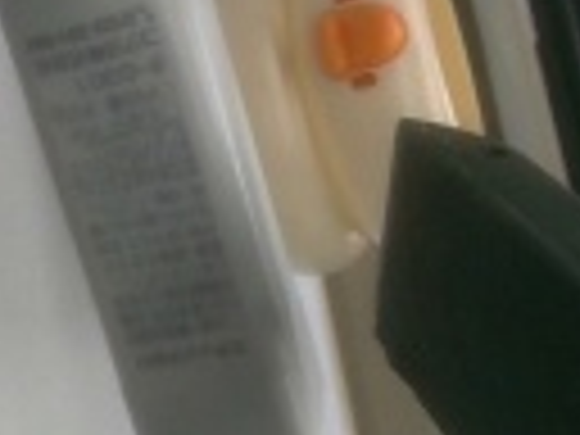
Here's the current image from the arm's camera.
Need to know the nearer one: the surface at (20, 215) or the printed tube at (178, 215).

printed tube at (178, 215)

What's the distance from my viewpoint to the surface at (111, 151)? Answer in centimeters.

9.8

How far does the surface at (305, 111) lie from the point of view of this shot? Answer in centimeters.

26.3

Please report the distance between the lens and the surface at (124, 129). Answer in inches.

3.8

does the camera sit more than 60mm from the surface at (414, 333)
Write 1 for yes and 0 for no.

1

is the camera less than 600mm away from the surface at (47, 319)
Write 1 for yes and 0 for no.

1

